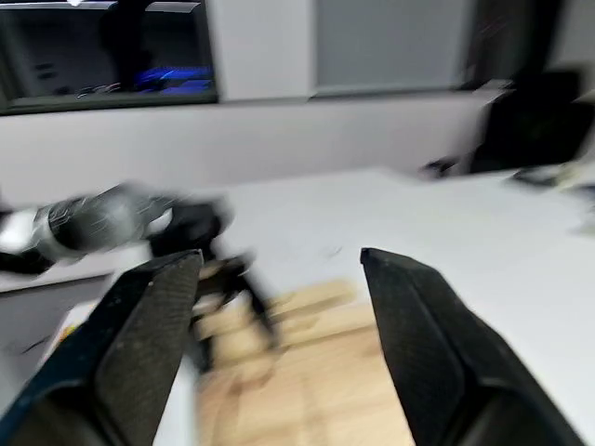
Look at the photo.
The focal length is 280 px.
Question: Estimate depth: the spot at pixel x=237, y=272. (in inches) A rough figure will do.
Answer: 9 in

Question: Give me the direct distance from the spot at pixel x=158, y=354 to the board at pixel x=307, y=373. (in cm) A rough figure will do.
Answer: 20 cm

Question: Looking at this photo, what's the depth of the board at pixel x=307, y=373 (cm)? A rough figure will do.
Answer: 24 cm

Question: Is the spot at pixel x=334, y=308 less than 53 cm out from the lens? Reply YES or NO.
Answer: YES

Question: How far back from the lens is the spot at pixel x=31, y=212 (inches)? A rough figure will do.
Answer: 11 in

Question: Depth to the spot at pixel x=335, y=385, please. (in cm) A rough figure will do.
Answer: 23 cm

